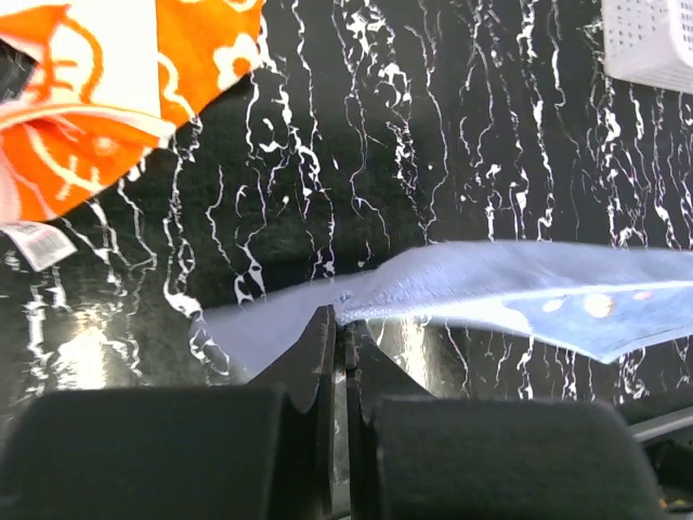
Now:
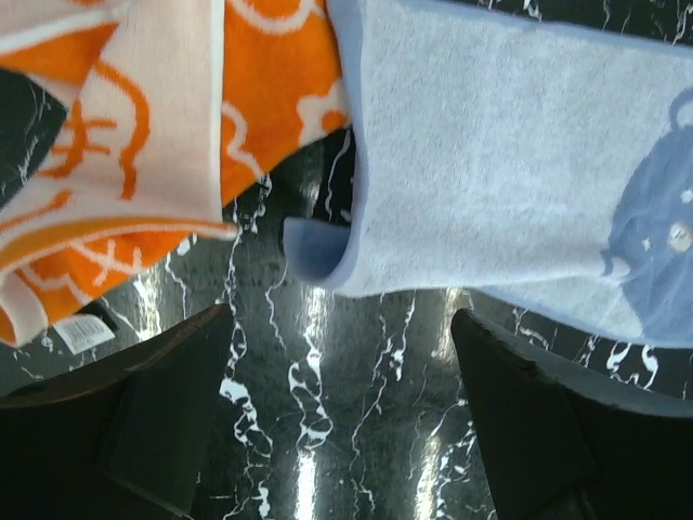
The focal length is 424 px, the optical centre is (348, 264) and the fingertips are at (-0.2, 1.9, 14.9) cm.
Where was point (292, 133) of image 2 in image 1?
[213, 79]
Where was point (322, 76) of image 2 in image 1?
[228, 30]
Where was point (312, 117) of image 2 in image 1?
[225, 65]
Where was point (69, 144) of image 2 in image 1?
[40, 82]
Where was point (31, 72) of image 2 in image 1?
[11, 32]
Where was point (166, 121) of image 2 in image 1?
[115, 63]
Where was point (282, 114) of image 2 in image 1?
[203, 63]
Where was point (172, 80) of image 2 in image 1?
[119, 32]
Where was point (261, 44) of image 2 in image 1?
[182, 10]
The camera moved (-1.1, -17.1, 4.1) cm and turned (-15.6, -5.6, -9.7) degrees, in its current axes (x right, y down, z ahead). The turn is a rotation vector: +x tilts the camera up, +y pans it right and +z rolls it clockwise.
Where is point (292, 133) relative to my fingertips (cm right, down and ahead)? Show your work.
In image 1: (213, 79)
Lens distortion: small
With the camera's turn undone = (213, 79) rotated by (15.6, 5.6, 9.7) degrees = (286, -95)
Shift in y = -95 - 133 = -228 px
Pixels from centre = -95 - 264 = -359 px
Depth = (focal length · move down - pixels from centre · move ahead) / shift = (424 · (-17.1) - (-359) · 4.1) / (-228) = (-7250.4 - (-1471.9)) / (-228) = -5778.5 / (-228) = 25.3 cm
Right of the camera = (x - centre x) · depth / focal length = (292 - 348) · 25.3 / 424 = -3.3 cm
Down from the camera = (y - centre y) · depth / focal length = (133 - 264) · 25.3 / 424 = -7.8 cm
Offset = (right, down, depth) - fingertips = (-3.3, -7.8, 25.3) - (-0.2, 1.9, 14.9) = (-3.1, -9.7, 10.4) cm
Between the fingers? no
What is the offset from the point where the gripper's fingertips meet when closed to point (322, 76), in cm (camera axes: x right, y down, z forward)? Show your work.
In image 1: (228, 30)
Lens distortion: small
With the camera's turn undone = (228, 30) rotated by (15.6, 5.6, 9.7) degrees = (310, -163)
Shift in y = -163 - 76 = -239 px
Pixels from centre = -163 - 264 = -427 px
Depth = (focal length · move down - pixels from centre · move ahead) / shift = (424 · (-17.1) - (-427) · 4.1) / (-239) = (-7250.4 - (-1750.7)) / (-239) = -5499.7 / (-239) = 23.0 cm
Right of the camera = (x - centre x) · depth / focal length = (322 - 348) · 23.0 / 424 = -1.4 cm
Down from the camera = (y - centre y) · depth / focal length = (76 - 264) · 23.0 / 424 = -10.2 cm
Offset = (right, down, depth) - fingertips = (-1.4, -10.2, 23.0) - (-0.2, 1.9, 14.9) = (-1.2, -12.1, 8.1) cm
Between the fingers? no
